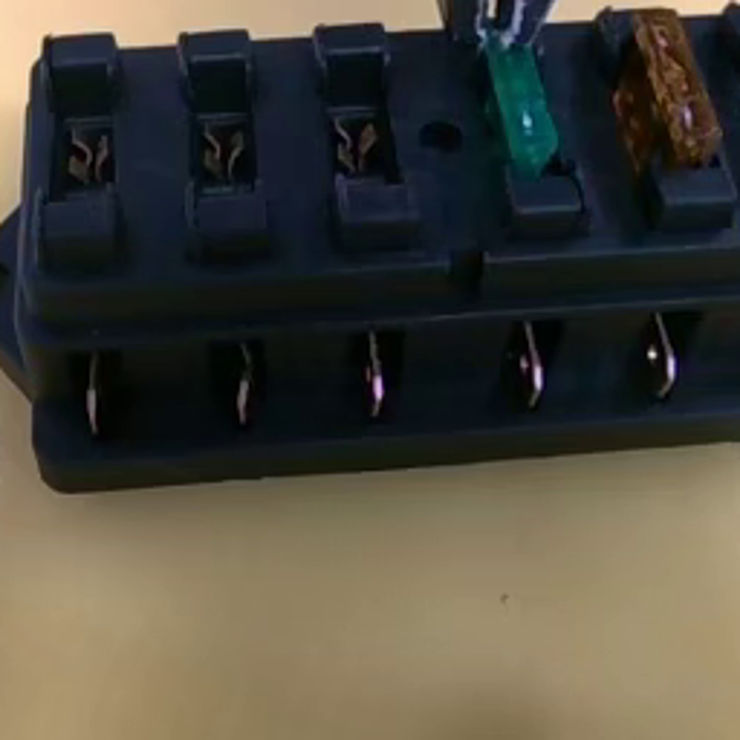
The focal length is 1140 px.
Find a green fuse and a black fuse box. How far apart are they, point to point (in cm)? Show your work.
Green fuse: at (515, 91), depth ≈ 13.2 cm
Black fuse box: at (278, 258), depth ≈ 12.6 cm
Gap across the image ≈ 3.4 cm
Depth gap = 13.2 - 12.6 = 0.6 cm
Straight-line distance = √(gap across the image² + depth gap²) = √(3.4² + 0.6²) = 3.5 cm
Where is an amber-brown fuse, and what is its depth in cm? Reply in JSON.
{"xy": [663, 108], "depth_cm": 13.0}
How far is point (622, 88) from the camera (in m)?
0.14
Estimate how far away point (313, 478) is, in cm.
14.7
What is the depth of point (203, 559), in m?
0.14
